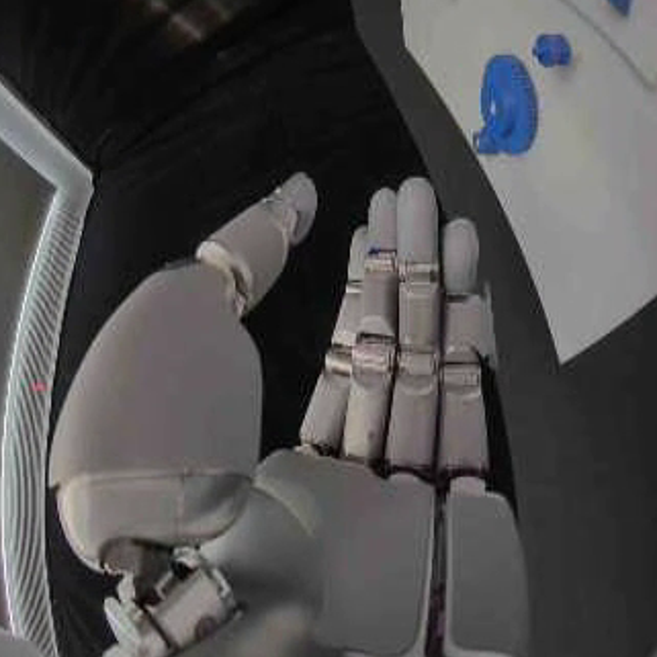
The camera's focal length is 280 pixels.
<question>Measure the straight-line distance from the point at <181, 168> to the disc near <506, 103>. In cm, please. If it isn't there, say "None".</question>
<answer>128.2</answer>
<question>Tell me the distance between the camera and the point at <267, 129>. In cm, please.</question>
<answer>100.5</answer>
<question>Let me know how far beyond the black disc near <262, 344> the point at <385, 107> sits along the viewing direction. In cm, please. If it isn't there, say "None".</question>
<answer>None</answer>
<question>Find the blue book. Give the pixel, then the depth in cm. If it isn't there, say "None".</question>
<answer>None</answer>
